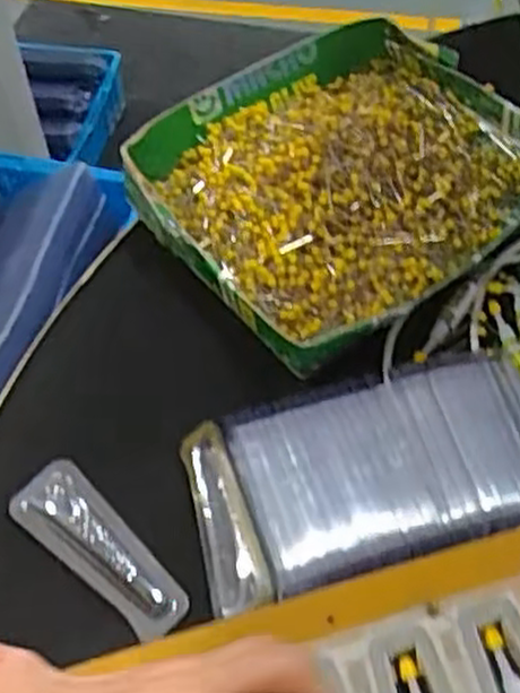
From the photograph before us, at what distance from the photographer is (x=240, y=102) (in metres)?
0.568

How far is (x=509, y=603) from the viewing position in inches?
14.73

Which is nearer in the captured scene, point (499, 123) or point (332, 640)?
point (332, 640)

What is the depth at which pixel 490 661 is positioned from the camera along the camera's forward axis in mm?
364

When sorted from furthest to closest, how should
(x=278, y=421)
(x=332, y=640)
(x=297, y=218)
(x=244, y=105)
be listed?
(x=244, y=105), (x=297, y=218), (x=278, y=421), (x=332, y=640)

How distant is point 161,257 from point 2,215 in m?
0.249

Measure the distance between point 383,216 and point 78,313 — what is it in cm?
20.9

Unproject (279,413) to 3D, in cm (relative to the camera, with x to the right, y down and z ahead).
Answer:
(1.0, 3.4, 44.5)

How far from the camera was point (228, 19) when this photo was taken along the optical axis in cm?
165.2

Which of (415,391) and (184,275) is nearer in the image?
(415,391)

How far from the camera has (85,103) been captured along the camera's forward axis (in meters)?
1.424

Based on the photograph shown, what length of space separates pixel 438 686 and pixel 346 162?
304 mm

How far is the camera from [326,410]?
1.467 ft

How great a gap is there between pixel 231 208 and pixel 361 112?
0.365ft

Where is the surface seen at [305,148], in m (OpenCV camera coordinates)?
(0.028, -0.122, 0.522)

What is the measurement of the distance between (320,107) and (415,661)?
0.340m

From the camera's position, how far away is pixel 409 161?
537 millimetres

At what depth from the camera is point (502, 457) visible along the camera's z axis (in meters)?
0.433

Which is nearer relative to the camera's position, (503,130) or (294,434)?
(294,434)

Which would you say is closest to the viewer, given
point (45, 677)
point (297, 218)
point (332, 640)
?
point (45, 677)

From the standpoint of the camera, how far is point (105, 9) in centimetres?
163.0

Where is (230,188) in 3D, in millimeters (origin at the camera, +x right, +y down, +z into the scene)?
(-18, -96, 515)

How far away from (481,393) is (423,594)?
0.115 metres
